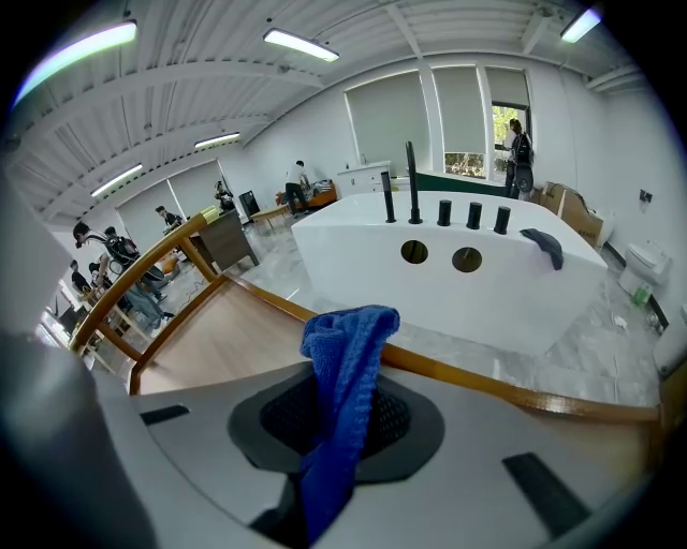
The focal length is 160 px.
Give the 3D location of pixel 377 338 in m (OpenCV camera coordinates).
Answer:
(0.020, 0.029, 0.085)

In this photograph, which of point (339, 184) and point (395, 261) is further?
point (339, 184)

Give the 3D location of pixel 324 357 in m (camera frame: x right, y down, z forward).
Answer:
(-0.008, 0.040, 0.084)

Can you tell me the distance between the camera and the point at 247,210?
14.620 ft

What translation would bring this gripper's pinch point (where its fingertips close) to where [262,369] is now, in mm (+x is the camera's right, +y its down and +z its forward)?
(-66, 27, 30)

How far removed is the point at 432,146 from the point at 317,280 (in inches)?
130.82

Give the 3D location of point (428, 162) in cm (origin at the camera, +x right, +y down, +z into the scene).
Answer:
(170.8, -234.3, 247.3)

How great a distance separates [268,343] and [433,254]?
0.63 meters

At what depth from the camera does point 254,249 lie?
2.53 metres

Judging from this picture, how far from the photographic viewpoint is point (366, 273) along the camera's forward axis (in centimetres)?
82.8

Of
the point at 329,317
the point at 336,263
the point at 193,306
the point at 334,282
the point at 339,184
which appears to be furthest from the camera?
the point at 339,184

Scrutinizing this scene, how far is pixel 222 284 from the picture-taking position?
0.957 ft

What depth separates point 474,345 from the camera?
0.68 m

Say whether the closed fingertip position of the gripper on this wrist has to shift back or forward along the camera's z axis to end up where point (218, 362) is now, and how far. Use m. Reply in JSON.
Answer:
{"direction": "forward", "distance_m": 0.046}

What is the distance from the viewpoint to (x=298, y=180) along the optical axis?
3.40 metres

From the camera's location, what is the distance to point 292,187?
3363mm

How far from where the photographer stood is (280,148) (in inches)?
134.19

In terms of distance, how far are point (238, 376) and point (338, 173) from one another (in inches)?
144.97

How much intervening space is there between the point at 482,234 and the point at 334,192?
387.3 cm

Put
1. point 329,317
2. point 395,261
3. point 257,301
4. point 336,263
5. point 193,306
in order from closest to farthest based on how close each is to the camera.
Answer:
point 329,317
point 257,301
point 193,306
point 395,261
point 336,263

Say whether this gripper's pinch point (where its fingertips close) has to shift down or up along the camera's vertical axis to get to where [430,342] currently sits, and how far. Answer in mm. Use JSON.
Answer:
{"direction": "down", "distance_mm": 256}

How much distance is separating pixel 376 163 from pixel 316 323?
3.69m

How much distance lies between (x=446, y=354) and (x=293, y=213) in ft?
13.21

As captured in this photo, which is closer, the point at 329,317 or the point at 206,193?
the point at 329,317

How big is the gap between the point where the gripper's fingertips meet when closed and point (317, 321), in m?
0.03

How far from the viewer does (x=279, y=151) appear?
348.3 centimetres

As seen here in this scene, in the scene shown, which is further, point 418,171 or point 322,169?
point 322,169
